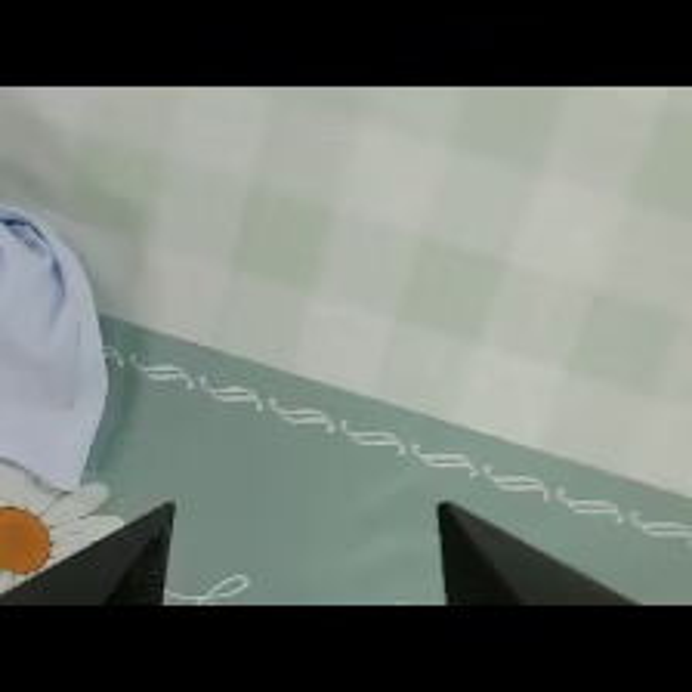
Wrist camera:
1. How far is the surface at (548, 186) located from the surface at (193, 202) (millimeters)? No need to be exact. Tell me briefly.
Just about 153 mm.
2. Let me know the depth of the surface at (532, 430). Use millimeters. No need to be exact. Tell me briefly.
It's about 324 mm away.
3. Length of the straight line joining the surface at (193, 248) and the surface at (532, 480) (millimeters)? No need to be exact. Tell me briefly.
Approximately 190 mm.
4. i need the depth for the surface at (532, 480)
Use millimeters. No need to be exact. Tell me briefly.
The depth is 330 mm.
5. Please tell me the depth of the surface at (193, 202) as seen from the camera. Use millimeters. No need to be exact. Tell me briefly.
Estimated at 315 mm.
